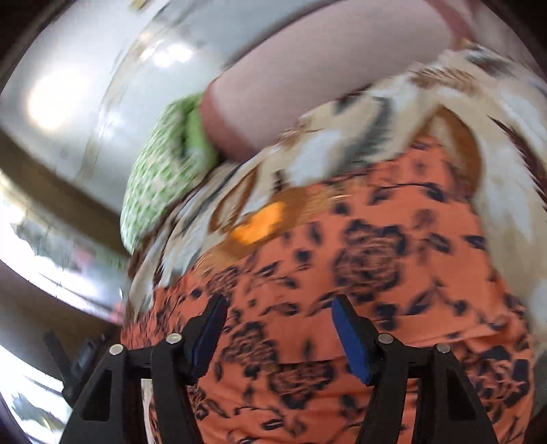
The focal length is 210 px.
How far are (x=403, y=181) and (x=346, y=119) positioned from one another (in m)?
0.185

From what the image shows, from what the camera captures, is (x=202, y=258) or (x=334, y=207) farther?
(x=202, y=258)

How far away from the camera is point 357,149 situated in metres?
0.235

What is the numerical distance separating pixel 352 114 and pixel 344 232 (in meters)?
0.223

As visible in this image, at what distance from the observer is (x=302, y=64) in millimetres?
314

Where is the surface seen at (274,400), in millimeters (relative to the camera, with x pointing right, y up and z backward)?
(-3, -140, -145)

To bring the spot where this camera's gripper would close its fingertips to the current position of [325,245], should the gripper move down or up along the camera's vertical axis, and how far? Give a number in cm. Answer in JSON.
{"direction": "up", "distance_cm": 3.2}

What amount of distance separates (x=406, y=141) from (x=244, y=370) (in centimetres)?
30.2

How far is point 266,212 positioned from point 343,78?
327 mm

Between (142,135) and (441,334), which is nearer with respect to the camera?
(441,334)

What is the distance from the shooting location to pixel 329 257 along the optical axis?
0.583 ft

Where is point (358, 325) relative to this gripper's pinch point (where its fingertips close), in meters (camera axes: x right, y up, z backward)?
(0.034, -0.001, 0.048)

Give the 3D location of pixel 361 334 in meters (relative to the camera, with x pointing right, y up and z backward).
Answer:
(0.035, -0.039, -0.076)

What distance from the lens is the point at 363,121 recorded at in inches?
9.92

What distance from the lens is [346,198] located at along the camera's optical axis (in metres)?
0.198

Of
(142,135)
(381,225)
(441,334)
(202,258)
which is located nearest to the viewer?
(441,334)

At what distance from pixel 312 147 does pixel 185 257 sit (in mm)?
323

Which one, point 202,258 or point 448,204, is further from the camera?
point 202,258

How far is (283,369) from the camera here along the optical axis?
6.08 inches

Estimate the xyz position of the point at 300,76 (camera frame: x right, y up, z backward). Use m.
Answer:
(0.047, 0.336, -0.331)

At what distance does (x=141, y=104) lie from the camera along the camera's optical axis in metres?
0.576

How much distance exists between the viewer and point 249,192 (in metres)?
0.361

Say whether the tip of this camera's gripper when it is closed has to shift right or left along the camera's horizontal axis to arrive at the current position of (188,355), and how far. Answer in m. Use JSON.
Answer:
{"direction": "left", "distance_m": 0.035}

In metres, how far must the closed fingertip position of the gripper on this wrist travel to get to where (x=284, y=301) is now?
0.062

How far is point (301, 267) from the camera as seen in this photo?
193 millimetres

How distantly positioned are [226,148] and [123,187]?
2.842ft

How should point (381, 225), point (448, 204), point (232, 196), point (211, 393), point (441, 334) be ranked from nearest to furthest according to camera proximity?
point (441, 334), point (448, 204), point (381, 225), point (211, 393), point (232, 196)
